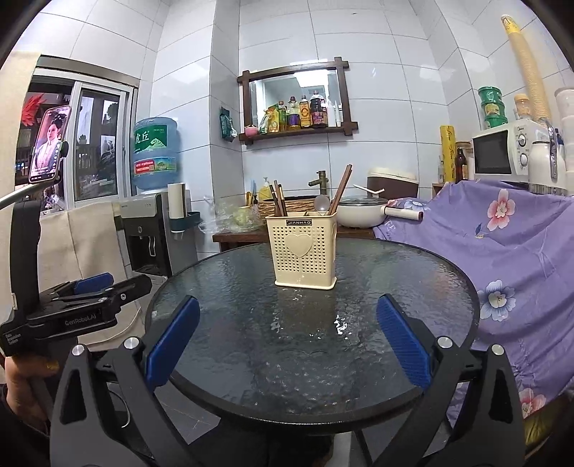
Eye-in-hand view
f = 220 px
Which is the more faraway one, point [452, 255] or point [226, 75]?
Point [226, 75] is the farther one.
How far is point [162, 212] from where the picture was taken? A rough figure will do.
Looks like 94 cm.
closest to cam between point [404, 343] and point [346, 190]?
Point [404, 343] is in front.
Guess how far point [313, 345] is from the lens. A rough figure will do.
Close to 28 cm.
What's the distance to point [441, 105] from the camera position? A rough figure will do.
I'd say 105 cm.
